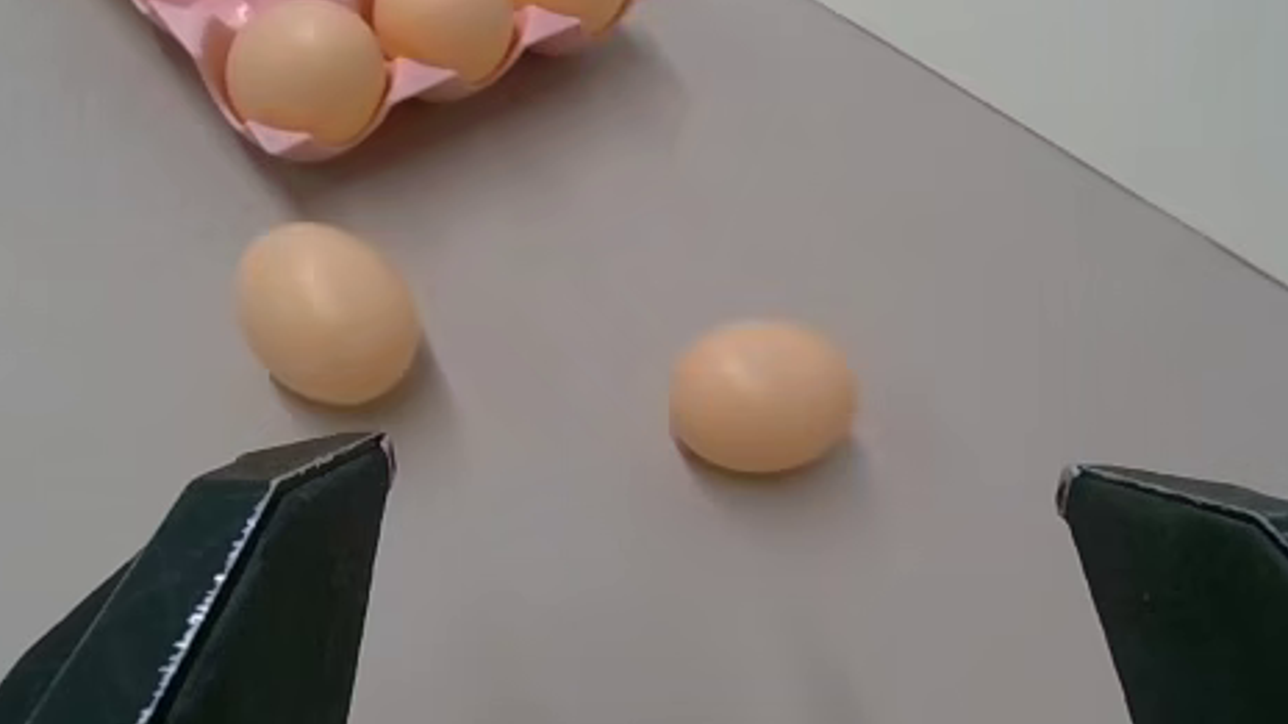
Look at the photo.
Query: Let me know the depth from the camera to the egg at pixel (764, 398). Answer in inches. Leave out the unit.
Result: 10.5
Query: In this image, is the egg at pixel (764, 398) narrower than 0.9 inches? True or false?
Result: False
